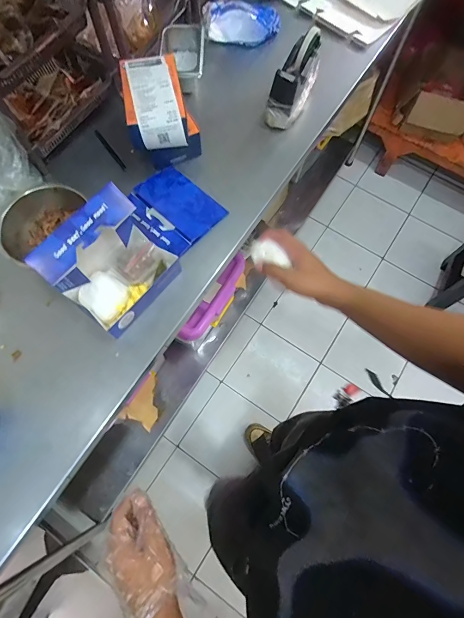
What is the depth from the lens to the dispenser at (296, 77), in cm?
75.8
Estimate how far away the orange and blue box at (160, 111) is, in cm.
70.6
